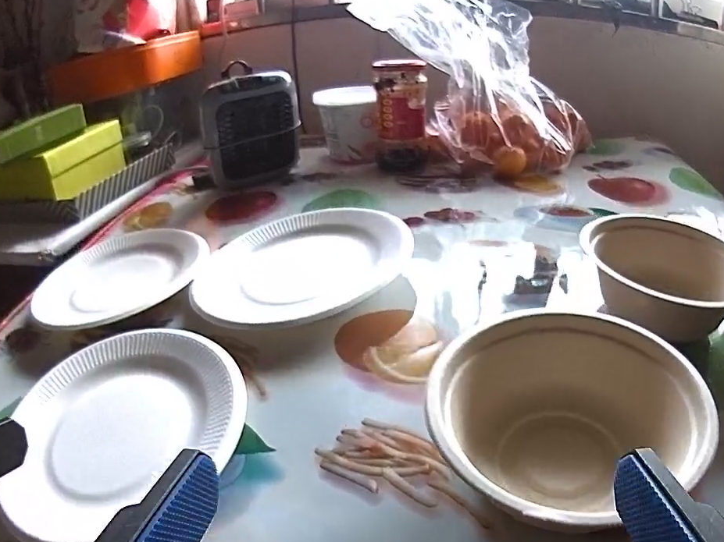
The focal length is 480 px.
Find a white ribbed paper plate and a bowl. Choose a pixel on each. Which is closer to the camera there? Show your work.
White ribbed paper plate: at (298, 268), depth ≈ 37.1 cm
Bowl: at (537, 402), depth ≈ 24.5 cm
Comparison: 24.5 < 37.1
Closer: bowl
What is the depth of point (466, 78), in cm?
54.4
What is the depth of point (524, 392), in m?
0.244
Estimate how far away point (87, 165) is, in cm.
56.1
